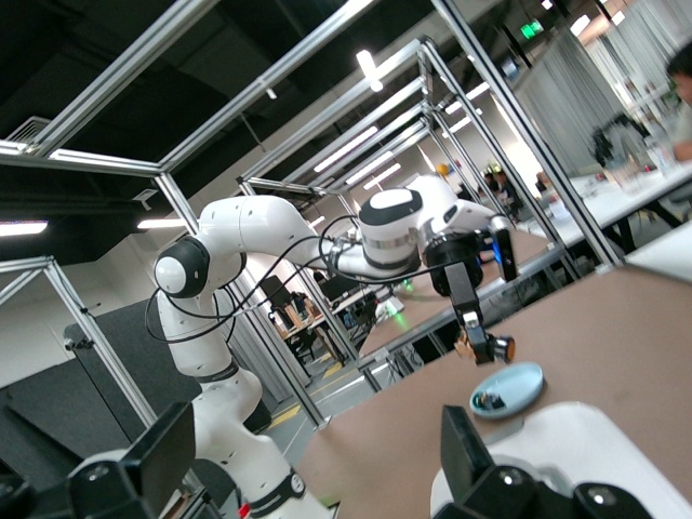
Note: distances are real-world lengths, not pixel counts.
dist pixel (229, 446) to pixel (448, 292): 20.7 inches.
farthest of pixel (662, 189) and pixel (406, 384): Pixel (662, 189).
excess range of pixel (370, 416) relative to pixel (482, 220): 26.1 inches.
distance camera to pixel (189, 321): 30.4 inches.
